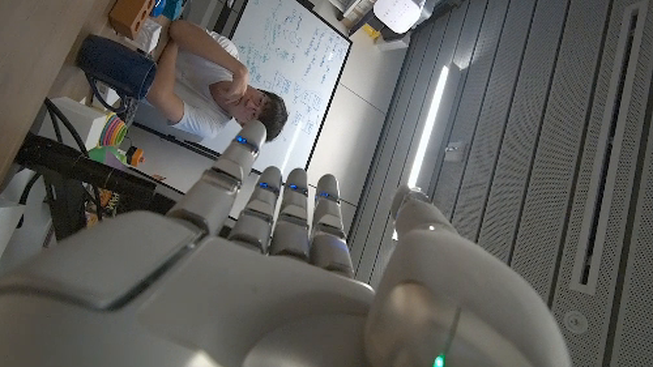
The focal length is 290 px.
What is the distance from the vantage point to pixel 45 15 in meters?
0.349

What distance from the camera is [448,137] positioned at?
78.25 inches

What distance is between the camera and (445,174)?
1884mm

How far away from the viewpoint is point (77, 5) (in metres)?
0.398

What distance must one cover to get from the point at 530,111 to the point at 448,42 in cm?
111.4

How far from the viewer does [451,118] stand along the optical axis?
2031 mm

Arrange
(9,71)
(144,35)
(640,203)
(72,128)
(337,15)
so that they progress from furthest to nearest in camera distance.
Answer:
(337,15) → (640,203) → (144,35) → (72,128) → (9,71)

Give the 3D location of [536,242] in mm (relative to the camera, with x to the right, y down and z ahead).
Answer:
(966, 250, 1254)

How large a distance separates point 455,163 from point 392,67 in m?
1.316

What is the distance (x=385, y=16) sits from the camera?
2.082 m

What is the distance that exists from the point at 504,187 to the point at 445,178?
42.4 cm

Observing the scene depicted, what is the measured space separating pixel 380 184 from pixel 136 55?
6.699 feet

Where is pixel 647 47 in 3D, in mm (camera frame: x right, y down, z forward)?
(1340, -524, 1118)

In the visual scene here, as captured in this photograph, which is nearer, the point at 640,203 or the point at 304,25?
the point at 640,203

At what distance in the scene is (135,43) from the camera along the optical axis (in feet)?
2.420

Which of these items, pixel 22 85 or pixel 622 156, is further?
pixel 622 156

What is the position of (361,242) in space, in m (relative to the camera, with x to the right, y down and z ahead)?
(0.298, 0.457, 2.393)

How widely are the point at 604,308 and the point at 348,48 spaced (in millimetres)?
2134

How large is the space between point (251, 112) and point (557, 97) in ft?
4.946

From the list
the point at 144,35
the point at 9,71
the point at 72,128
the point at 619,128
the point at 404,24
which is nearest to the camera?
the point at 9,71

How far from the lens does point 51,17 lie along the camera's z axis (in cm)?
36.0

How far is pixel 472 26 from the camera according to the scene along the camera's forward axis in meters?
2.165

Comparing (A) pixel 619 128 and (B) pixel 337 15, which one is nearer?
(A) pixel 619 128
